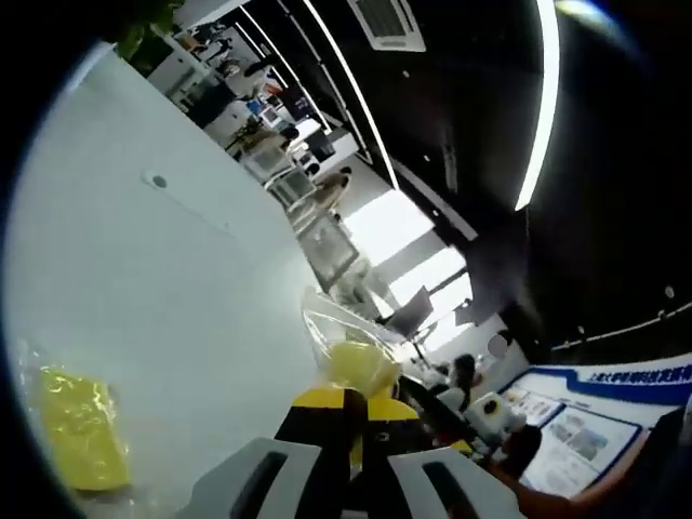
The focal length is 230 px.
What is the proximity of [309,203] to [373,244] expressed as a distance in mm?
2324

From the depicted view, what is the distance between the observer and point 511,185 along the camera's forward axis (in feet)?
6.570

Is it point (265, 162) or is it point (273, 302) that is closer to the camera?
point (273, 302)

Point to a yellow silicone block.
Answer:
(357, 366)

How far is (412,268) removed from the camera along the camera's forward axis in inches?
169.87

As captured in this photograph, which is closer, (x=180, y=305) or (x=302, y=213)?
(x=180, y=305)

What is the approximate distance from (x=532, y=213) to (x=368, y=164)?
14.217 feet

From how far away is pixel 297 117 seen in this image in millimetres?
2449

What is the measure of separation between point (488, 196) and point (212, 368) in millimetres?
3255

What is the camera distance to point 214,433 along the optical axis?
0.171 meters

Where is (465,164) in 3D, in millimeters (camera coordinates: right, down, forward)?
(1428, -1522, 2511)

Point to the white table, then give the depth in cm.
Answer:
(162, 281), 22.1 cm

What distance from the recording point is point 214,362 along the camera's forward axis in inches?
9.44

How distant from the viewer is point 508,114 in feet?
4.286

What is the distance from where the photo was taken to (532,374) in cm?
247.6

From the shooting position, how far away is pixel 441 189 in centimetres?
354.7

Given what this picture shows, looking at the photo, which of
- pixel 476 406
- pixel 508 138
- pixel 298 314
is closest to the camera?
pixel 476 406

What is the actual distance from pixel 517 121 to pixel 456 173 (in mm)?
1527

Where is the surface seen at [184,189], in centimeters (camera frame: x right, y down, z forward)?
(-36.7, -19.1, 35.4)
